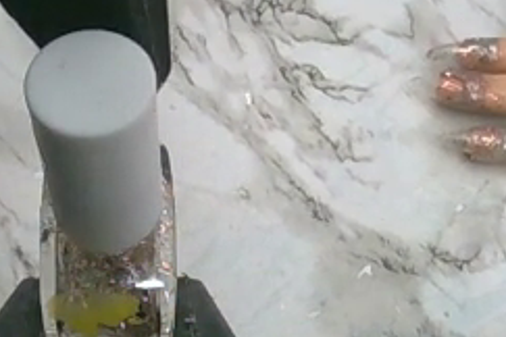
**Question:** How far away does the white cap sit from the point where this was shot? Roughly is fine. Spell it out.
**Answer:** Ten centimetres

